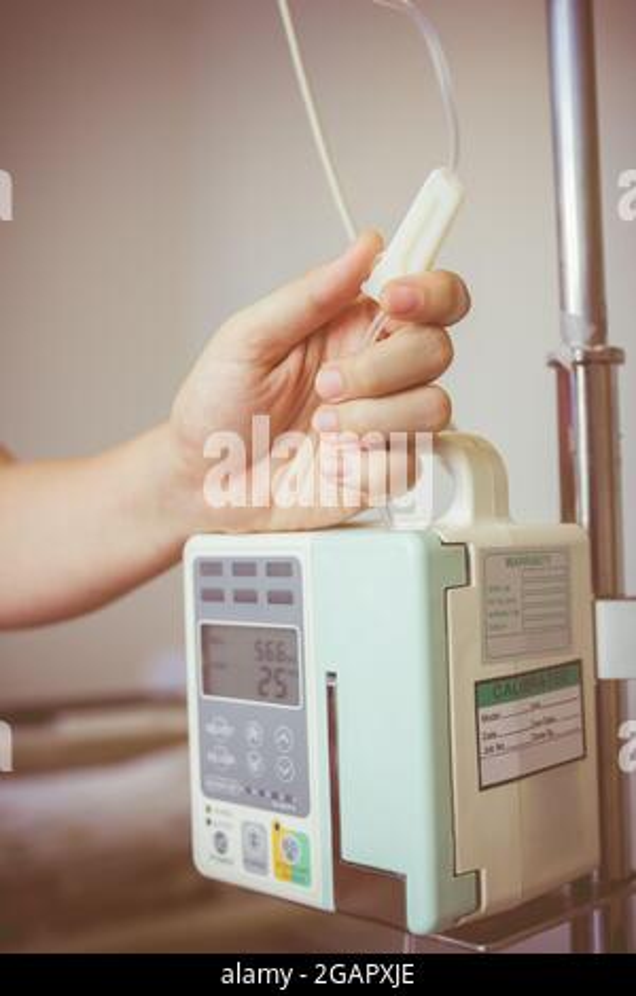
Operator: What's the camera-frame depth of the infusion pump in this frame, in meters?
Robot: 0.690 m
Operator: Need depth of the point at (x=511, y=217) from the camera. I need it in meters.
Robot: 0.914 m
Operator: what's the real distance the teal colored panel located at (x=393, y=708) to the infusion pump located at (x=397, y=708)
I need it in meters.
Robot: 0.002 m
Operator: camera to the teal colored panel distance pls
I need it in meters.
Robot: 0.692 m
